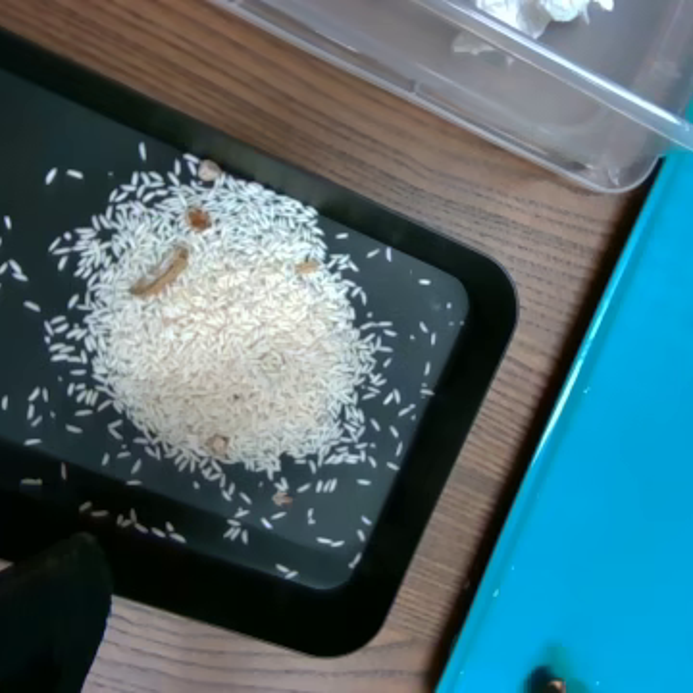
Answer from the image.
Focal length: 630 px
What side-to-side motion aligns the claw with the brown scrap located at (149, 285)? I need it in centimetres. left: 11.3
What is the remaining forward travel for the fingers to reach the brown scrap located at (149, 285)? I need it in centimetres. 18.4
